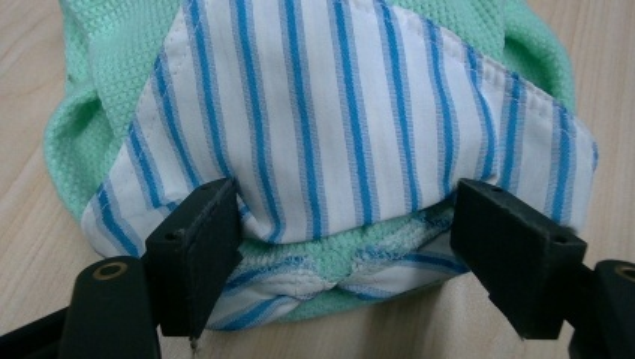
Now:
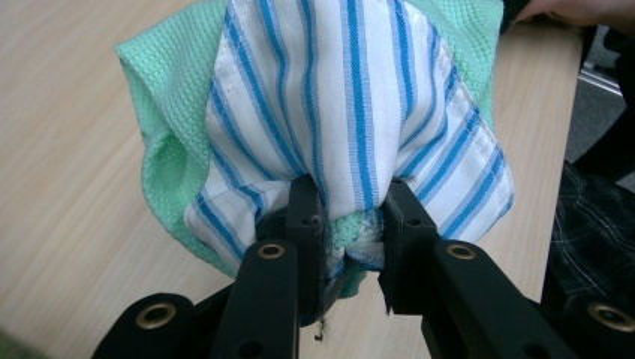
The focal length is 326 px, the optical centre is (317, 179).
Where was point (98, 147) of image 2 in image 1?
out of view
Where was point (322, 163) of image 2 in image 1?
moved
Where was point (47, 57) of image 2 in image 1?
out of view
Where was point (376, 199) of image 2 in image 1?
moved
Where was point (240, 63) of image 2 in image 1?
moved
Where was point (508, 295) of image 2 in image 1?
on the gripper
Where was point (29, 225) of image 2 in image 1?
out of view
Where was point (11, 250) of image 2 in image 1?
out of view
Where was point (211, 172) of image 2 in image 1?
moved
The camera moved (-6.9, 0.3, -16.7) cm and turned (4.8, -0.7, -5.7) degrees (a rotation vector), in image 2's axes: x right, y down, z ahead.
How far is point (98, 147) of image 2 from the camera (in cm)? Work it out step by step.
Same point in image 1: out of view, so can't triangulate
Depth by eye ≈ 27.2 cm
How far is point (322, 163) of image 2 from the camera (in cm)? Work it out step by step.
Same point in image 1: it moved, so can't triangulate
Depth by eye ≈ 8.3 cm
